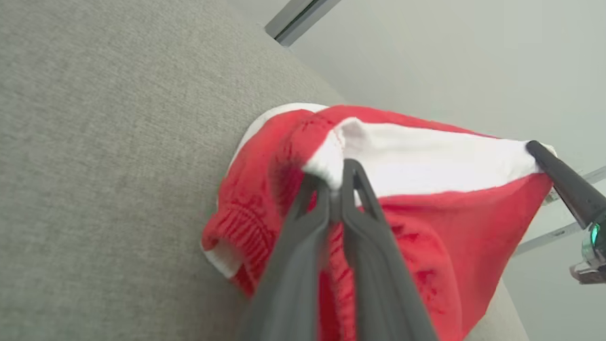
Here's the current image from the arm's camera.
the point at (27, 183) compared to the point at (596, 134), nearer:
The point at (27, 183)
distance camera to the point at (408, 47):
0.67 metres
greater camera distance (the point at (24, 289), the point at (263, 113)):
The point at (263, 113)
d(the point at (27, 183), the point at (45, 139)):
0.02 metres
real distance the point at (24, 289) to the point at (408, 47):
0.71 metres
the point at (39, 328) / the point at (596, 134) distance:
1.27 metres
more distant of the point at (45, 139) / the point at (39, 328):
The point at (45, 139)
